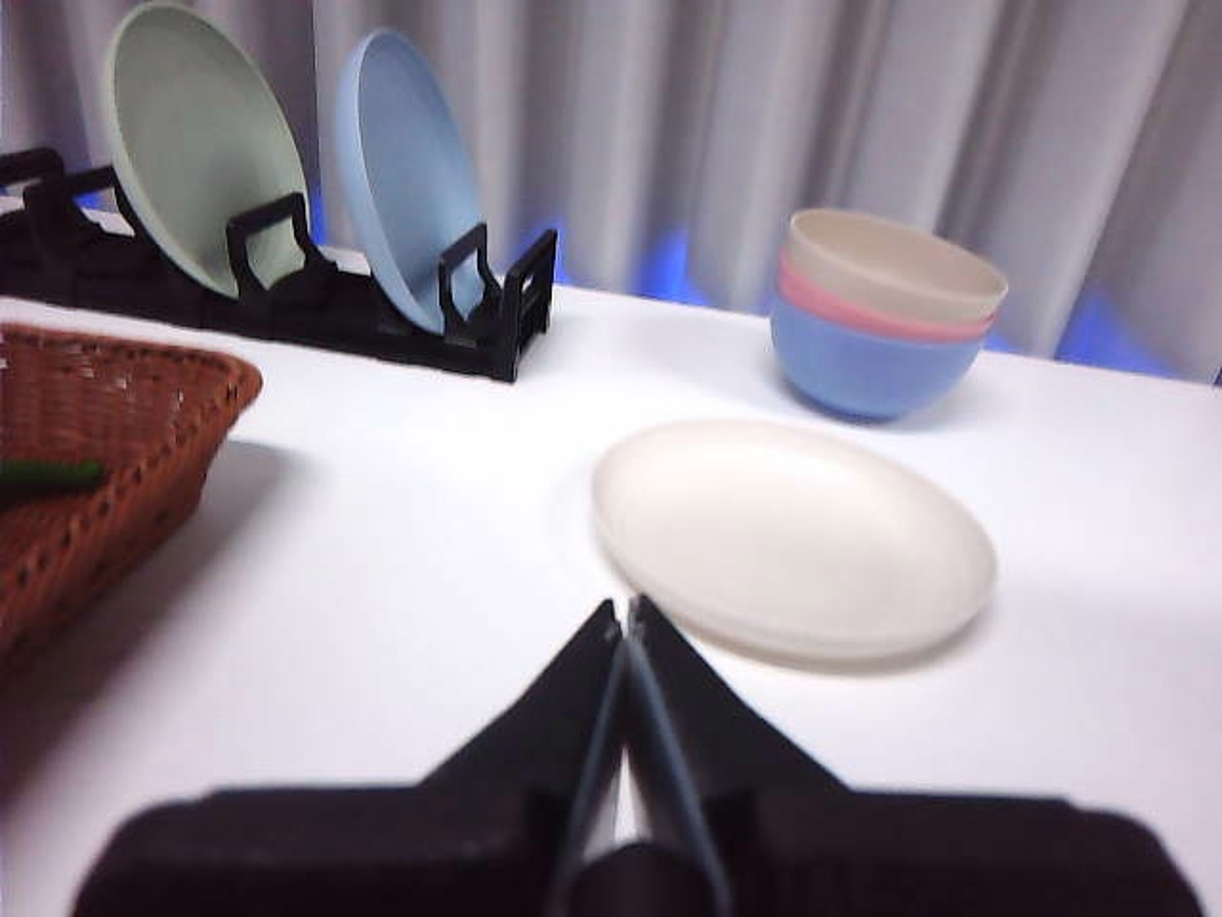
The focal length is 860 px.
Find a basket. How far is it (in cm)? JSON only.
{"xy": [146, 409], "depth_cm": 40.6}
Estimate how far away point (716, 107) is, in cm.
71.1
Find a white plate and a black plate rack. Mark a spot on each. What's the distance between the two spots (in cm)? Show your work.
White plate: at (783, 539), depth ≈ 44.6 cm
Black plate rack: at (62, 258), depth ≈ 59.2 cm
Offset in the image plane ≈ 50.1 cm
Depth offset = 59.2 − 44.6 = 14.6 cm
Distance = √(offset in the image plane² + depth offset²) = √(50.1² + 14.6²) = 52.2 cm
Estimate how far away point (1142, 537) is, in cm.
51.0
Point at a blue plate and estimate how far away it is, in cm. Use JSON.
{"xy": [405, 163], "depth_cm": 60.2}
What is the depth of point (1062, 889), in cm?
5.4
